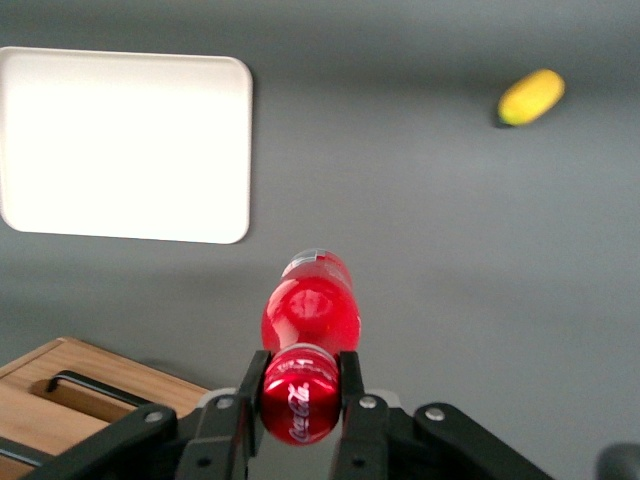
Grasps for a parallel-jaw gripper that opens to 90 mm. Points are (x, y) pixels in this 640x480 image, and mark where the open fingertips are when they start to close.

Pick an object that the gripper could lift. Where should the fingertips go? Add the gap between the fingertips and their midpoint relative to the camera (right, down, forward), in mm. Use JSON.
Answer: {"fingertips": [[512, 80], [540, 118]], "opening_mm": 65, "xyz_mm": [278, -194, 527]}

